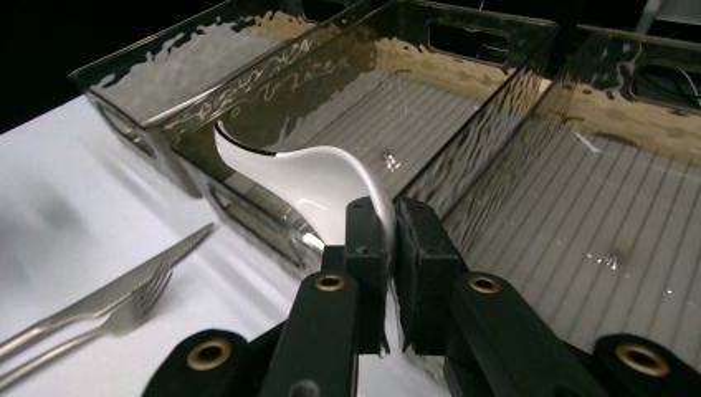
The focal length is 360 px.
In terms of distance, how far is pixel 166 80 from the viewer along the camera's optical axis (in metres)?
0.39

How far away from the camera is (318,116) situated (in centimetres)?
33.2

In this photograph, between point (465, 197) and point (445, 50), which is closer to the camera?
point (465, 197)

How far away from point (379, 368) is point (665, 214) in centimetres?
21.2

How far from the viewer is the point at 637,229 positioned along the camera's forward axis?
230 mm

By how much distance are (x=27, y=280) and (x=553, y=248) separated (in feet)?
1.25

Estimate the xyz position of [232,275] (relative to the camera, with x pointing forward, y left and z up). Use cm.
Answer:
(24.9, 8.1, -5.2)

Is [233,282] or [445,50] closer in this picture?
[233,282]

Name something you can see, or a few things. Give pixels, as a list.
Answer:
- spoon (306,181)

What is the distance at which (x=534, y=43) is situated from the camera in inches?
11.23

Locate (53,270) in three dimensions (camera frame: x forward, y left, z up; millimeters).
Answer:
(275, 228, -54)

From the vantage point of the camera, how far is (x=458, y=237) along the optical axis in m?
0.20

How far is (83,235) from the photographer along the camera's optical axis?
295 mm

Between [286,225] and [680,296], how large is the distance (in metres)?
0.22

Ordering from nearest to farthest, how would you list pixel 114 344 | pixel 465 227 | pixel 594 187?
1. pixel 465 227
2. pixel 114 344
3. pixel 594 187

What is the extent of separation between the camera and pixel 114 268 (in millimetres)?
268

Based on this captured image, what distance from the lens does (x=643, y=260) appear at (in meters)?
0.22

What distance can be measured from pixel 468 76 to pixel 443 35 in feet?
0.15
